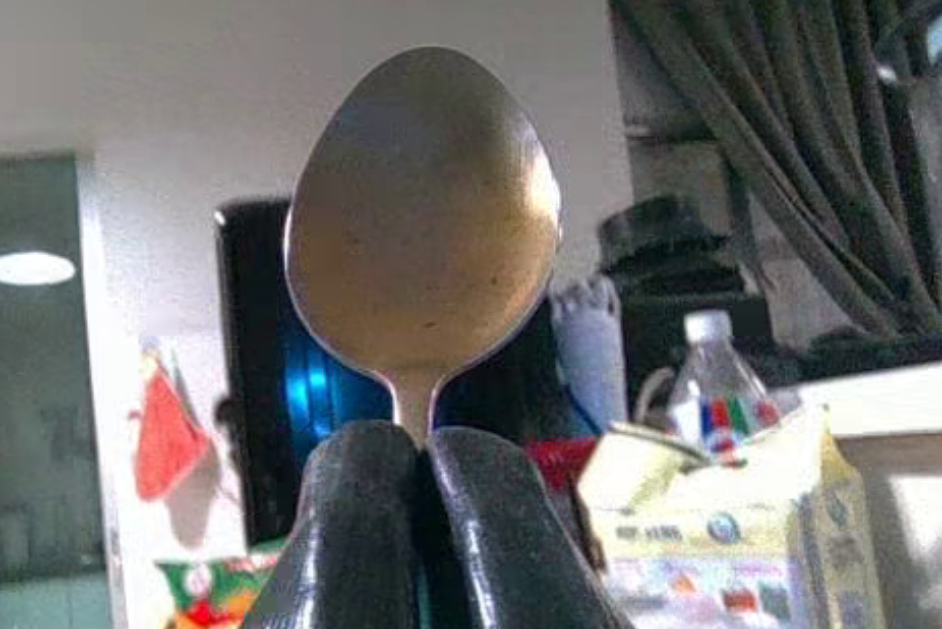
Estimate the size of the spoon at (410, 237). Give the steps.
Physical size ≈ 5.0 cm
Edge pixels: (319, 341), (521, 113)
Size in the image = √((521 − 319)² + (341 − 113)²) = 305 px
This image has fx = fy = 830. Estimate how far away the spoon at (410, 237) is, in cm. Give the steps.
Distance from the camera = focal length × physical size / size in the image = 830 × 5.0 / 305 = 13.6 cm
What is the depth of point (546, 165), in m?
0.13
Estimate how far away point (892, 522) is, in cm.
51.3
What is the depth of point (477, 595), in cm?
6.6
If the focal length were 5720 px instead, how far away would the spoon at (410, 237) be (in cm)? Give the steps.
Distance from the camera = focal length × physical size / size in the image = 5720 × 5.0 / 305 = 93.8 cm
